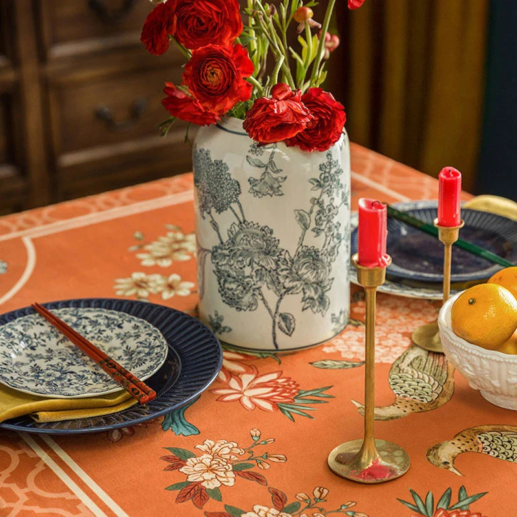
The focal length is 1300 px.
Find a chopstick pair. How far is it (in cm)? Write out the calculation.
Position in the image: (101, 358)
Edges: (33, 303), (152, 399)
Span in pixels = sqrt((152 - 33)^2 + (399 - 303)^2) = 153 px
Actual span: about 16.1 cm
Depth = focal length * actual span / span in pixels = 1300 * 16.1 / 153 = 136.8 cm
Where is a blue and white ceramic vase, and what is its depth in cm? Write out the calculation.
Position in the image: (271, 238)
Edges: (240, 120), (288, 349)
Span in pixels = sqrt((288 - 240)^2 + (349 - 120)^2) = 234 px
Actual span: about 25.8 cm
Depth = focal length * actual span / span in pixels = 1300 * 25.8 / 234 = 143.3 cm
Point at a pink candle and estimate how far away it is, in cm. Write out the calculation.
Position in the image: (372, 233)
Edges: (371, 199), (373, 267)
Span in pixels = sqrt((373 - 371)^2 + (267 - 199)^2) = 68 px
Actual span: about 6.1 cm
Depth = focal length * actual span / span in pixels = 1300 * 6.1 / 68 = 116.6 cm
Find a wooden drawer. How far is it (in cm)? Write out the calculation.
Position in the image: (108, 108)
Edges: (52, 126), (179, 80)
Span in pixels = sqrt((179 - 52)^2 + (126 - 80)^2) = 135 px
Actual span: about 31.9 cm
Depth = focal length * actual span / span in pixels = 1300 * 31.9 / 135 = 307.2 cm
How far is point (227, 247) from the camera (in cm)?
144.8
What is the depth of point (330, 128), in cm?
137.4
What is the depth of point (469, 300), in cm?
131.7
